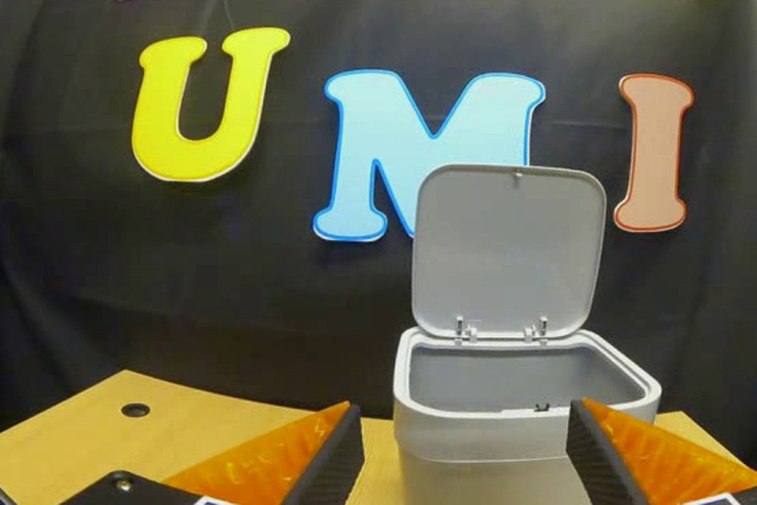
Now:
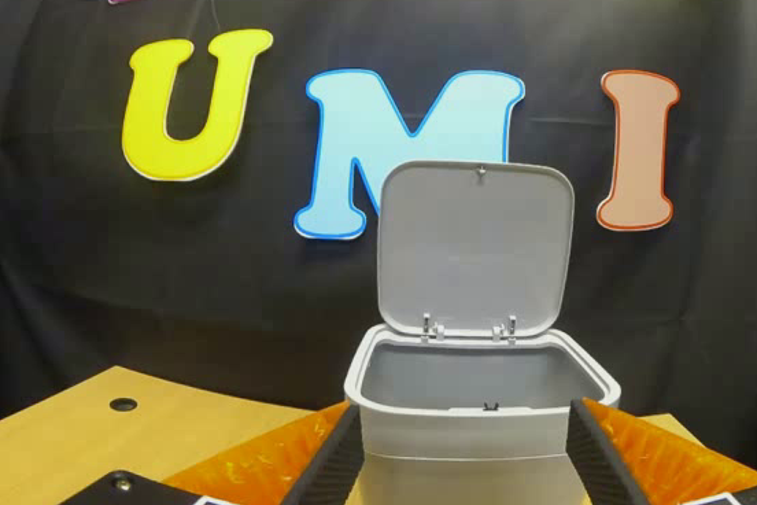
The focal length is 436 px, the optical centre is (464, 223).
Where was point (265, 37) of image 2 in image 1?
[281, 36]
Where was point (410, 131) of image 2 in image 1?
[431, 132]
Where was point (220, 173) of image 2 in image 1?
[235, 174]
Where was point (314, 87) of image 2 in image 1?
[333, 87]
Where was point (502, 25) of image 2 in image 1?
[520, 27]
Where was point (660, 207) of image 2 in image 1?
[674, 209]
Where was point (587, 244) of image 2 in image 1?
[608, 246]
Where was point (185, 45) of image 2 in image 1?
[198, 43]
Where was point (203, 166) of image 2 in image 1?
[218, 167]
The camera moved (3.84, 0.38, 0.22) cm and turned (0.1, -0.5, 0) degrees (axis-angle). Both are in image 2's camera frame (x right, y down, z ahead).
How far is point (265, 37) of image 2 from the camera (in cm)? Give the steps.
Match in image 1: (281, 36)
Lens distortion: too large to triangulate
Depth ≈ 63.3 cm
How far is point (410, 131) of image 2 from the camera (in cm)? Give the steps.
Match in image 1: (431, 132)
Lens distortion: too large to triangulate
Depth ≈ 64.7 cm
